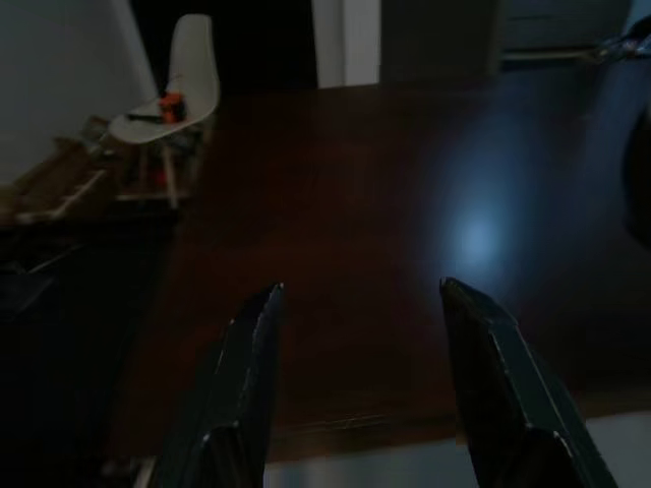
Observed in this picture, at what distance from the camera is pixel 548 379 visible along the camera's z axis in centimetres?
7.1

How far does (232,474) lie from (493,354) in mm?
51

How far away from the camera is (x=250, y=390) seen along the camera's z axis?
0.072 metres

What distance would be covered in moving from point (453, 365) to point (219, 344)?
56mm

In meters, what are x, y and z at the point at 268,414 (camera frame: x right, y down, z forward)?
(-0.012, 0.033, 0.080)

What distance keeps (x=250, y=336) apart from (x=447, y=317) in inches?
2.03

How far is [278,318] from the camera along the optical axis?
0.099 metres

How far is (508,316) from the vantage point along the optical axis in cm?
8.5

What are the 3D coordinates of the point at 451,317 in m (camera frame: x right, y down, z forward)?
(0.030, 0.019, 0.102)

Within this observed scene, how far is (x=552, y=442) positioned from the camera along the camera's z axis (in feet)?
0.211

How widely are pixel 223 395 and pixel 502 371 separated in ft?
0.160

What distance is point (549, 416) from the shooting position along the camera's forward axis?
0.216ft

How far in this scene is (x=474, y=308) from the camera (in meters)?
0.089

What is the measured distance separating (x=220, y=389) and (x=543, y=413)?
0.174 ft

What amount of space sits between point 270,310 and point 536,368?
54mm

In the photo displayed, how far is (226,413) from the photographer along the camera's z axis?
2.61 inches

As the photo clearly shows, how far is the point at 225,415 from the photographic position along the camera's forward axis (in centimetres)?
6.6

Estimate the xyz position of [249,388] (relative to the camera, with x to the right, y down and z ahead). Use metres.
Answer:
(-0.014, 0.025, 0.072)
